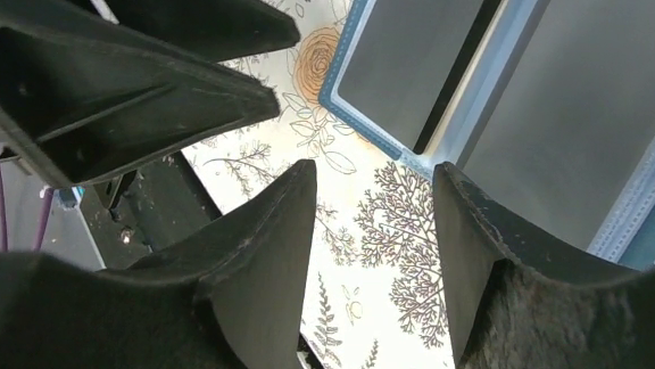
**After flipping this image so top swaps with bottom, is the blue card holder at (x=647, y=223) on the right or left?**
right

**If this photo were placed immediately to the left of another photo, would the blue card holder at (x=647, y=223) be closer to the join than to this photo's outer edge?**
yes

